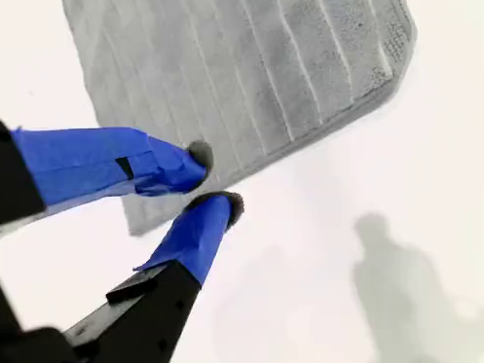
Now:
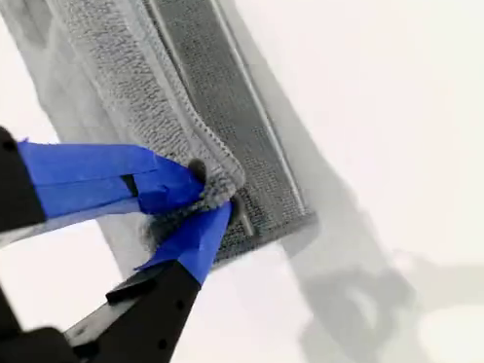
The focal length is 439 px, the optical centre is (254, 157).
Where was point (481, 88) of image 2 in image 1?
out of view
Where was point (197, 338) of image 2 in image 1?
[293, 311]
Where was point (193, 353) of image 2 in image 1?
[286, 326]
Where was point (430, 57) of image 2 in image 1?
out of view
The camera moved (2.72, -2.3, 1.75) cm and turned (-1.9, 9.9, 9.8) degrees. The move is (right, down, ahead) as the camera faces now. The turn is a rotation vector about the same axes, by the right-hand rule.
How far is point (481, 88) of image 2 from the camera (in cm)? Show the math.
In image 1: out of view, so can't triangulate
Estimated depth ≈ 16.5 cm
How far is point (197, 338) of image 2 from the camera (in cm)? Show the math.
In image 1: (293, 311)
Lens distortion: small
Without the rotation = (293, 311) rotated by (1.9, -9.9, -9.8) degrees = (241, 292)
Disparity in y = 292 - 338 = -46 px
Pixels from centre = 292 - 157 = 135 px
Depth = (focal length * move down - pixels from centre * move ahead) / disparity = (439 * (-2.3) - 135 * 1.75) / (-46) = (-1009.7 - 236.25) / (-46) = -1245.95 / (-46) = 27.1 cm
